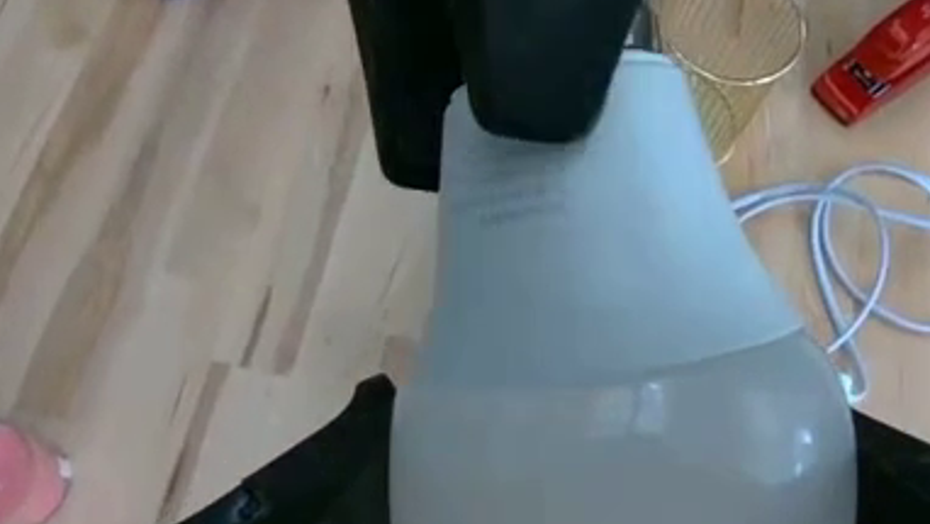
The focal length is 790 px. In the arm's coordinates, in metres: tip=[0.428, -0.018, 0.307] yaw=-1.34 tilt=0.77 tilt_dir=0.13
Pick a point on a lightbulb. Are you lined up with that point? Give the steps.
Lightbulb: at (622, 425)
Spot straight below the gripper: (597, 417)
Gap right in the picture ≈ -0.004 m
Gap up in the picture ≈ -0.007 m
Picture right, in the arm's axes = (cos(yaw), sin(yaw)) = (cos(-1.34), sin(-1.34)) = (0.229, -0.973)
Picture up, in the arm's axes = (-sin(yaw), cos(yaw)) = (0.973, 0.229)
Move = gap right · picture right + gap up · picture up = -0.004 · (0.229, -0.973) + (-0.007) · (0.973, 0.229) = (-0.008, 0.002) m
New position = tip + move = (0.428, -0.018) + (-0.008, 0.002) = (0.420, -0.016) m
Length of the move = √((-0.008)² + 0.002²) = 0.008 m
Lined up (within 0.02 m)? 0.008 < 0.02, so yes
